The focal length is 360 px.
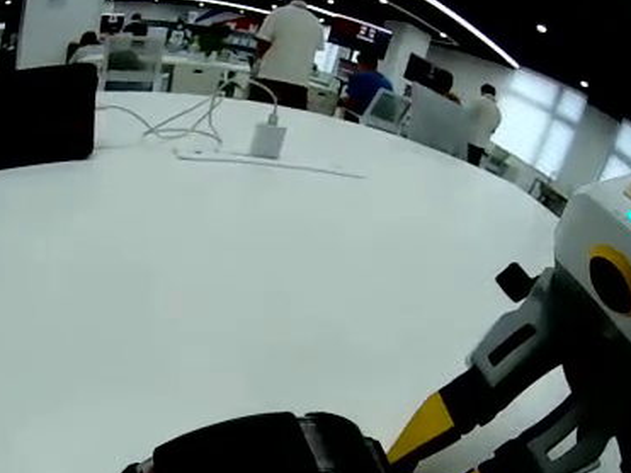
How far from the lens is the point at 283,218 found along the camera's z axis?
353 mm

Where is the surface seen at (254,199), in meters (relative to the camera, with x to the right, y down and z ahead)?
(-0.063, -0.039, 0.375)

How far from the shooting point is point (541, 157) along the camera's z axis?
14.964 ft

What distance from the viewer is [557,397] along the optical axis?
250mm

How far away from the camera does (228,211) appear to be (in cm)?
33.3

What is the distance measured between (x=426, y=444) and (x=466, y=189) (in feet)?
2.621

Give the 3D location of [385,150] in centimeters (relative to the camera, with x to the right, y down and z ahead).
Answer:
(17.7, -22.1, 89.1)

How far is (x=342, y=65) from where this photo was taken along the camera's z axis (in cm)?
355.2

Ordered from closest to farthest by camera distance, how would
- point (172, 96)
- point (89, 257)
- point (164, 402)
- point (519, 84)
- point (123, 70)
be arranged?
point (164, 402) → point (89, 257) → point (172, 96) → point (123, 70) → point (519, 84)

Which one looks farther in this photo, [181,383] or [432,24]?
[432,24]

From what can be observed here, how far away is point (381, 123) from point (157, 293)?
2.504 meters

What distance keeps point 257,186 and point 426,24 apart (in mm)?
6416

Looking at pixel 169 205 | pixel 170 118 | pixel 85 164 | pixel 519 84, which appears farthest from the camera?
pixel 519 84

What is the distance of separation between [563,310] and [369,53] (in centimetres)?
354.0

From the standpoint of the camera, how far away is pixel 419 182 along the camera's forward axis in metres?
0.698

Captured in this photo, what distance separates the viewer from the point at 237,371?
0.179 metres

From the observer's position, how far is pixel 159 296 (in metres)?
0.210

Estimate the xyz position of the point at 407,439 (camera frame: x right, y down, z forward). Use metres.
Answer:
(0.048, 0.096, 0.152)

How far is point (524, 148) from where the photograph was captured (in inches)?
188.18

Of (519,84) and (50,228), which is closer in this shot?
(50,228)

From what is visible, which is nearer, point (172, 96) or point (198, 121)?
point (198, 121)

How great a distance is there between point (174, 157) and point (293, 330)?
311 mm

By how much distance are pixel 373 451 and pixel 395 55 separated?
6438 millimetres
